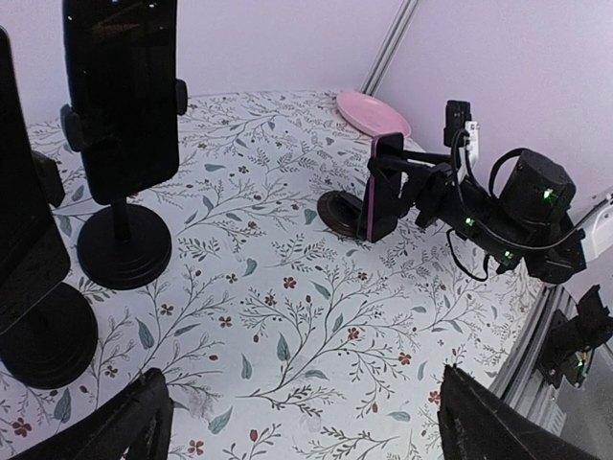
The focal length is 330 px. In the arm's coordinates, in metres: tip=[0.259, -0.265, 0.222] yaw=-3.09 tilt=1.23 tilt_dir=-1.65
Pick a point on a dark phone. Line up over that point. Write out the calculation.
Dark phone: at (120, 42)
Where the gripper would land: (220, 442)
Error right in the picture ≈ -0.123 m
Error up in the picture ≈ 0.149 m
Picture right, in the arm's axes = (cos(yaw), sin(yaw)) = (cos(-3.09), sin(-3.09)) = (-0.999, -0.052)
Picture up, in the arm's axes = (-sin(yaw), cos(yaw)) = (0.052, -0.999)
Move = error right · picture right + error up · picture up = -0.123 · (-0.999, -0.052) + 0.149 · (0.052, -0.999) = (0.131, -0.142) m
Goal = tip + move = (0.259, -0.265) + (0.131, -0.142) = (0.390, -0.407) m
Length of the move = √(0.131² + (-0.142)²) = 0.193 m
Lined up before the move (within 0.02 m)? 0.193 ≥ 0.02, so no
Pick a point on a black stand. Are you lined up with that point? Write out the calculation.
Black stand: at (124, 244)
Where the gripper would land: (220, 442)
Error right in the picture ≈ -0.134 m
Error up in the picture ≈ 0.178 m
Picture right, in the arm's axes = (cos(yaw), sin(yaw)) = (cos(-3.09), sin(-3.09)) = (-0.999, -0.052)
Picture up, in the arm's axes = (-sin(yaw), cos(yaw)) = (0.052, -0.999)
Move = error right · picture right + error up · picture up = -0.134 · (-0.999, -0.052) + 0.178 · (0.052, -0.999) = (0.143, -0.171) m
Goal = tip + move = (0.259, -0.265) + (0.143, -0.171) = (0.402, -0.436) m
Length of the move = √(0.143² + (-0.171)²) = 0.223 m
Lined up (within 0.02 m)? 0.223 ≥ 0.02, so no
